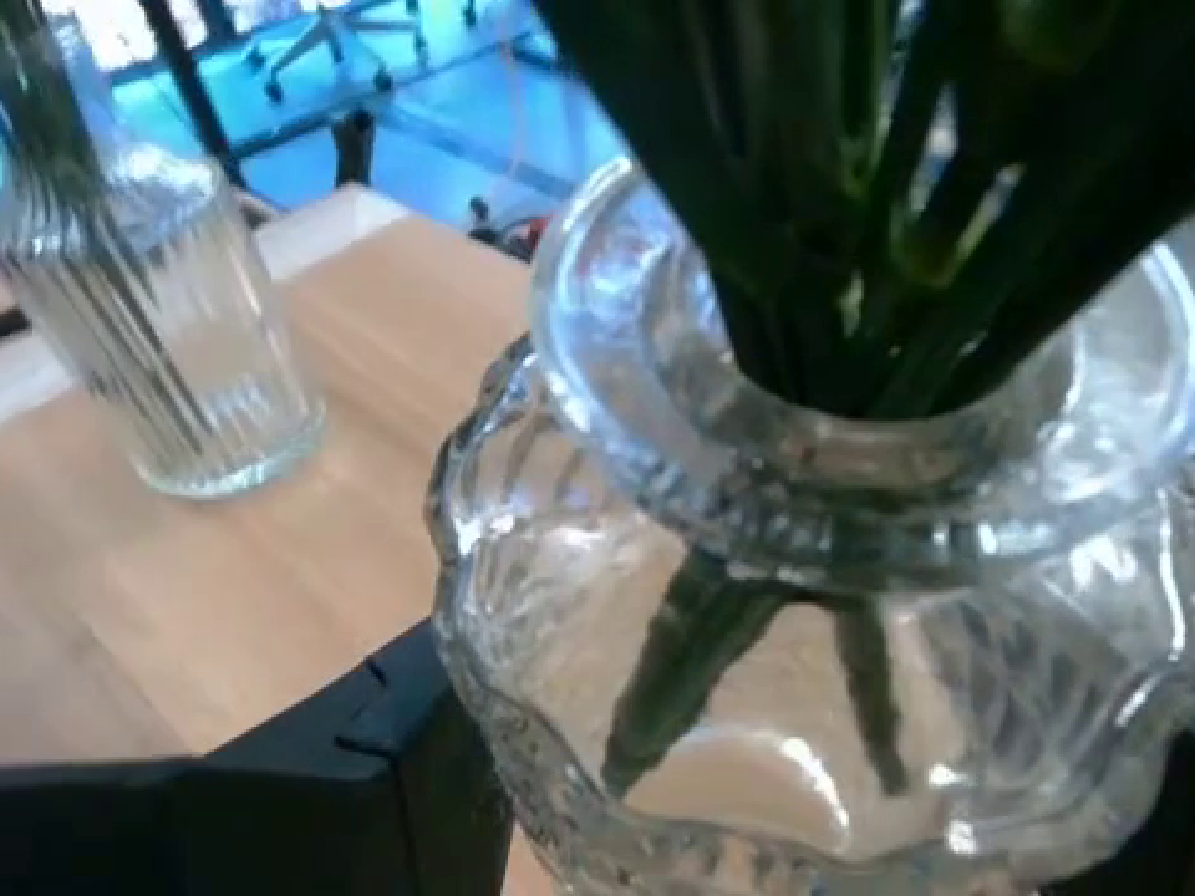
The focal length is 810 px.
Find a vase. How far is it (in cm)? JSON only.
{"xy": [113, 240], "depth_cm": 20.4}
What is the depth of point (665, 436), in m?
0.063
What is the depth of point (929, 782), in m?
0.060
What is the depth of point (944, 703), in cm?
6.0
